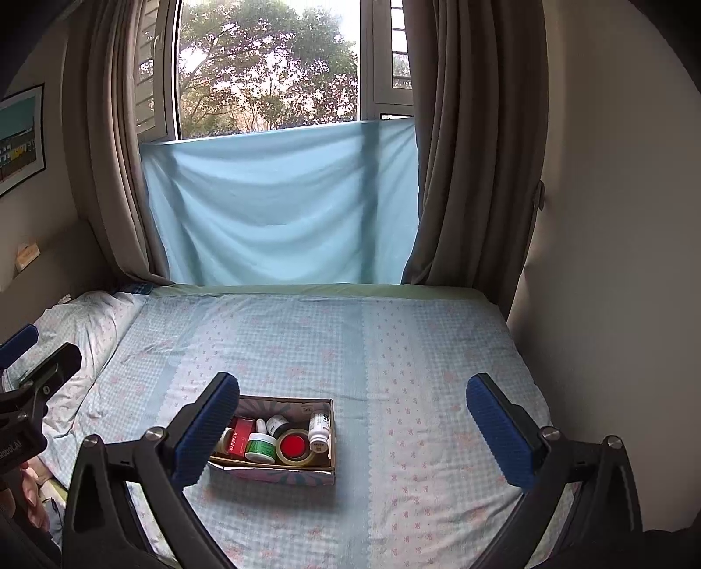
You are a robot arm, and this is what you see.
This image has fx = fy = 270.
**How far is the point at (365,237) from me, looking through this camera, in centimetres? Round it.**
117 centimetres.

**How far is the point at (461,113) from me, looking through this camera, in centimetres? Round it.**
63 centimetres.

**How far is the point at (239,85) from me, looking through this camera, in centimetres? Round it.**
79 centimetres.

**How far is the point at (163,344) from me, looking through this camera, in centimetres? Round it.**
80 centimetres.

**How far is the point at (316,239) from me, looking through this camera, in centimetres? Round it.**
118 centimetres.

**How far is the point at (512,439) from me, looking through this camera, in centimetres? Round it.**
7 centimetres.

